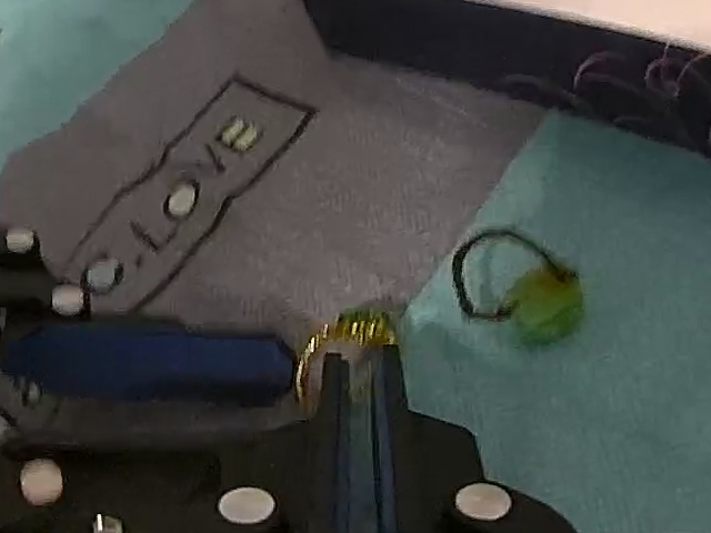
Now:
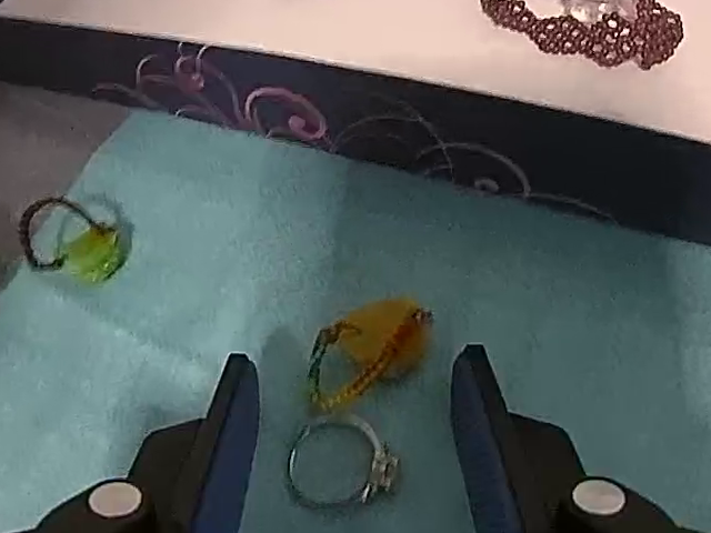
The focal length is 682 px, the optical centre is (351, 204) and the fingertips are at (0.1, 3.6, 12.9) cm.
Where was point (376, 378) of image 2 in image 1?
out of view
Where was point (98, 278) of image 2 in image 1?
[555, 334]
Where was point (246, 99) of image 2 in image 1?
out of view
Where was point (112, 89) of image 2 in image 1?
[526, 83]
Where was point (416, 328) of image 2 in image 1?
out of view
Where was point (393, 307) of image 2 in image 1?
out of view
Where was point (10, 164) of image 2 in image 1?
[389, 167]
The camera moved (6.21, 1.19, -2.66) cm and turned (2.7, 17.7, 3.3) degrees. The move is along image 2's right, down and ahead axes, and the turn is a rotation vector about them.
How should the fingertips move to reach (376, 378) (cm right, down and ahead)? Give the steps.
In image 1: out of view, so can't triangulate
Depth by eye ≈ 12.4 cm
Right of the camera = (x - centre x) · depth / focal length = (376 - 351) · 12.4 / 682 = 0.5 cm
Down from the camera = (y - centre y) · depth / focal length = (378 - 204) · 12.4 / 682 = 3.2 cm
Offset = (right, down, depth) - fingertips = (0.5, 3.2, 12.4) - (0.1, 3.6, 12.9) = (0.4, -0.4, -0.5) cm
Between the fingers? yes
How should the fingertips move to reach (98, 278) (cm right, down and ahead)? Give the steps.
In image 1: (555, 334)
Lens distortion: too large to triangulate
Depth by eye ≈ 15.7 cm
Right of the camera ≈ -6.1 cm
Down from the camera ≈ 1.8 cm
Offset = (right, down, depth) - fingertips = (-6.1, 1.8, 15.7) - (0.1, 3.6, 12.9) = (-6.2, -1.8, 2.8) cm
Between the fingers? no
